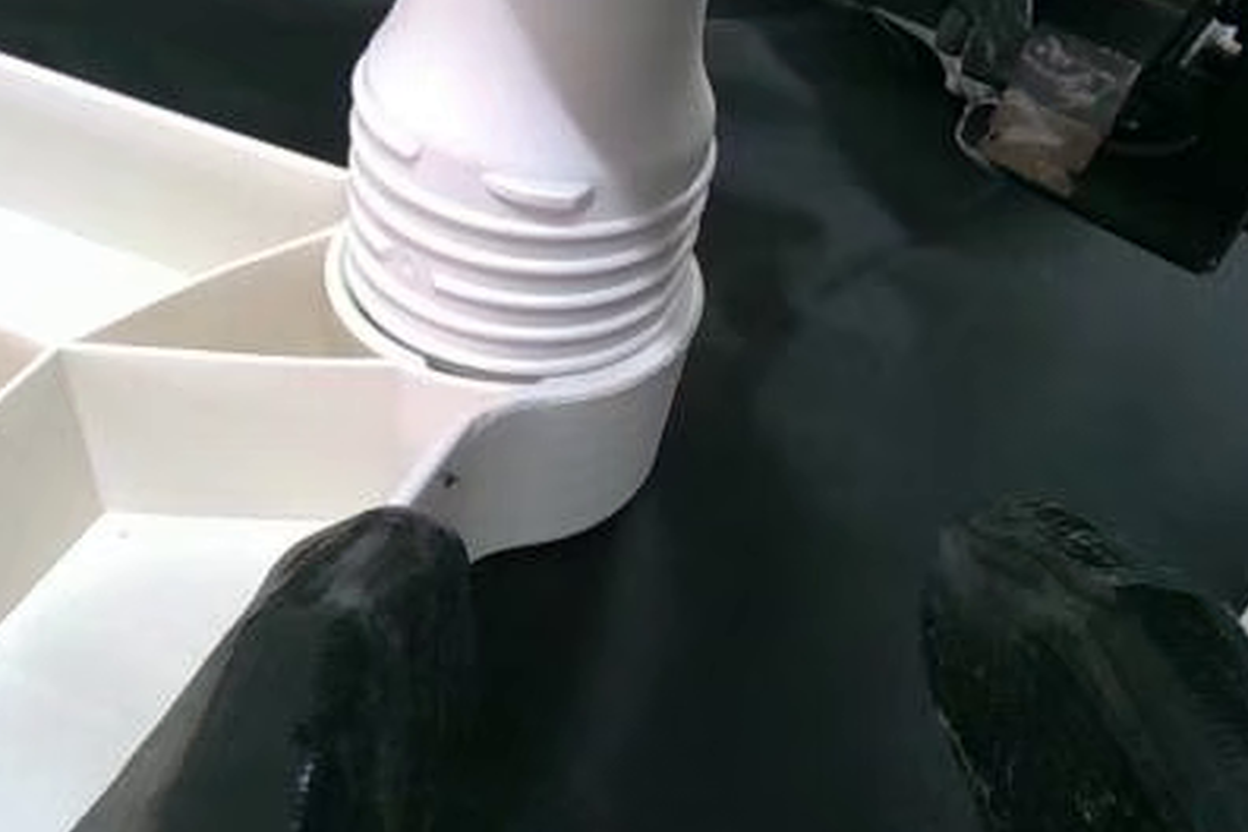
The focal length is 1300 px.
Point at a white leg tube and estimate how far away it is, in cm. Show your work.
Pixel: (534, 99)
Opposite edges: (363, 58), (710, 103)
Apparent span = √((710 − 363)² + (103 − 58)²) = 350 px
Real span ≈ 4.7 cm
Distance from the camera = focal length × real span / apparent span = 1300 × 4.7 / 350 = 17.5 cm
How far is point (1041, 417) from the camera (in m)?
0.26
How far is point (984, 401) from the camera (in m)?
0.26
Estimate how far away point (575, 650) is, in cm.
20.4
